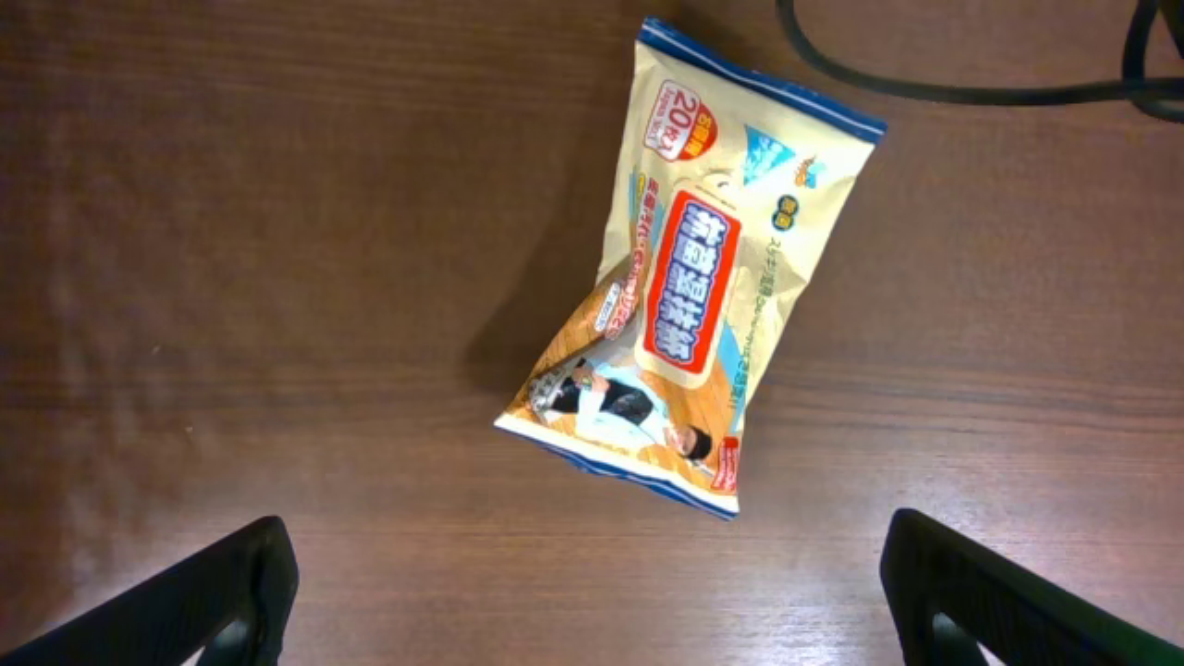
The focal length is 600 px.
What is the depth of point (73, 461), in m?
0.314
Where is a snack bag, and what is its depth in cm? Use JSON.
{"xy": [746, 150], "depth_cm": 30.4}
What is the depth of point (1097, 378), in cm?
36.0
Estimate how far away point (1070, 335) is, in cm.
35.6
